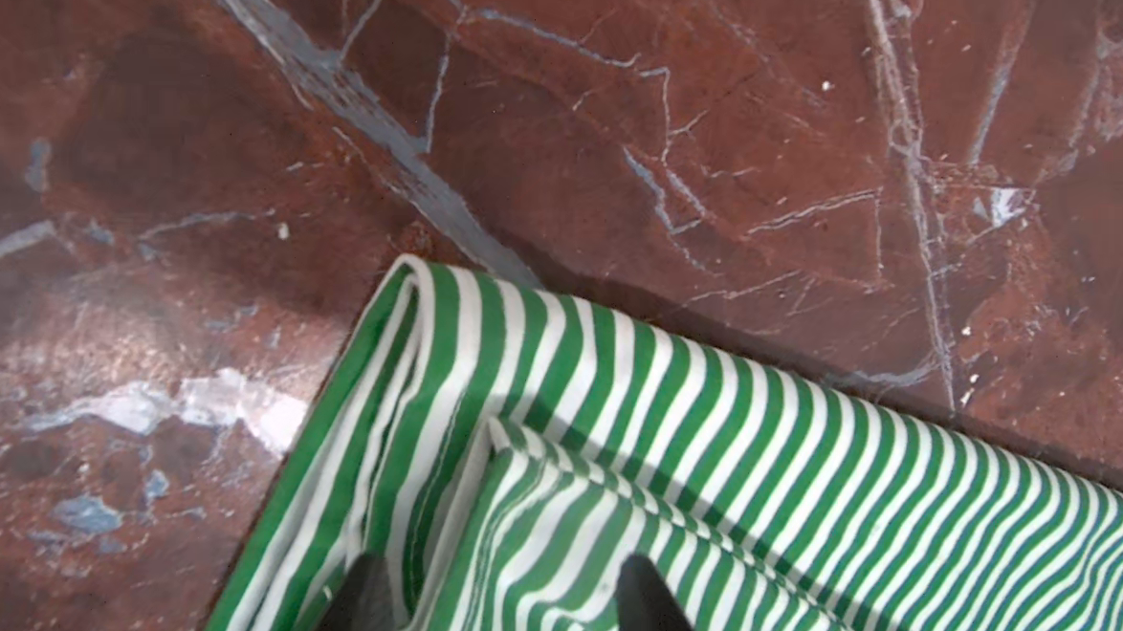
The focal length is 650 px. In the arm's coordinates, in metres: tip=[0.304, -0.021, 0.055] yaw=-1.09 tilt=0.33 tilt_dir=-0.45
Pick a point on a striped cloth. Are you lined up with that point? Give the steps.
Striped cloth: at (972, 630)
Where the gripper would land: (463, 465)
Error right in the picture ≈ 0.159 m
Error up in the picture ≈ -0.091 m
Picture right, in the arm's axes = (cos(yaw), sin(yaw)) = (cos(-1.09), sin(-1.09)) = (0.462, -0.887)
Picture up, in the arm's axes = (-sin(yaw), cos(yaw)) = (0.887, 0.462)
Move = error right × picture right + error up × picture up = 0.159 × (0.462, -0.887) + (-0.091) × (0.887, 0.462) = (-0.007, -0.183) m
Goal = tip + move = (0.304, -0.021) + (-0.007, -0.183) = (0.297, -0.204) m
Distance to move = √((-0.007)² + (-0.183)²) = 0.183 m
Lined up (within 0.02 m)? 0.183 ≥ 0.02, so no
